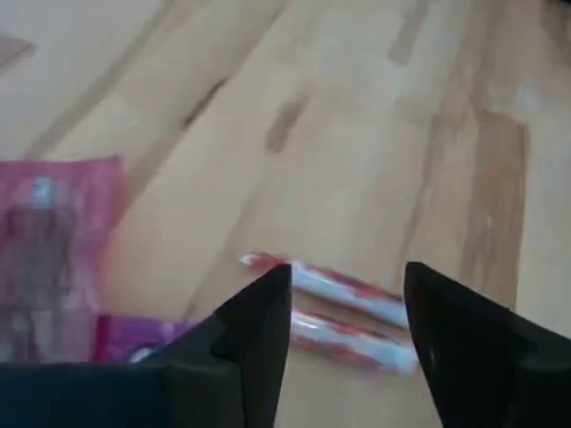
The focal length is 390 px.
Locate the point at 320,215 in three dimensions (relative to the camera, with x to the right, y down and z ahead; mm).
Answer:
(16, 1, 178)

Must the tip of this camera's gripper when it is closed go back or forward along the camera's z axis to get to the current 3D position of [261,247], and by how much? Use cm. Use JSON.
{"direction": "forward", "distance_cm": 5.9}

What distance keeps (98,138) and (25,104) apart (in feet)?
0.126

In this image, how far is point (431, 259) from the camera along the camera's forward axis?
17.5 cm

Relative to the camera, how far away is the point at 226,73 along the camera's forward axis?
0.706 feet

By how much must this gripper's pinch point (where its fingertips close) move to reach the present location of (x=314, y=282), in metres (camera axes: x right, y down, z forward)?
(-0.007, 0.010, 0.052)

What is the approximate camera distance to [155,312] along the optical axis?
148 mm

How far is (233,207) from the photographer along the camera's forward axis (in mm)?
174

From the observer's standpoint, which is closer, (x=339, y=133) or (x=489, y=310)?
(x=489, y=310)

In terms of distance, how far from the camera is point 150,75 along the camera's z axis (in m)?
0.206

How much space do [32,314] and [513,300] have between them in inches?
7.53

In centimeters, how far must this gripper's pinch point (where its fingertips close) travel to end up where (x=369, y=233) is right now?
7.3

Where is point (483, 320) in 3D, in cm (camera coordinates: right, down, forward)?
(3.6, 1.9, 6.8)

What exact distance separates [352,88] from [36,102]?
16.1 centimetres

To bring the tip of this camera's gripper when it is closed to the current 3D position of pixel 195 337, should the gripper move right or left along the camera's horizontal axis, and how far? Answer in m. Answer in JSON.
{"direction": "left", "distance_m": 0.034}

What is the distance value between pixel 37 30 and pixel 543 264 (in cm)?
28.6

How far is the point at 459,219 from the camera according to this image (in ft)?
0.617

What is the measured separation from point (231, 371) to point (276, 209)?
12.4cm

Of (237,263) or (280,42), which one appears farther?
(280,42)

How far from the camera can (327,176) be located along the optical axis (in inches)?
7.47

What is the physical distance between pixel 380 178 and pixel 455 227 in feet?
0.145

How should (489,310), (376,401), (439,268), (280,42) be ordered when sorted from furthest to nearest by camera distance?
1. (280,42)
2. (439,268)
3. (376,401)
4. (489,310)

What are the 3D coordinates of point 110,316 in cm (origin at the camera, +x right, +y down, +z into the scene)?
(-6.1, 3.6, 13.9)

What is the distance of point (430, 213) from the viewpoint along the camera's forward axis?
0.188 metres

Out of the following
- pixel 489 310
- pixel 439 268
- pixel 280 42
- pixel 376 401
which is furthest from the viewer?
pixel 280 42

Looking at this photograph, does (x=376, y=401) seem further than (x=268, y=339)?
Yes

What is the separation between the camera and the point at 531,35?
284 mm
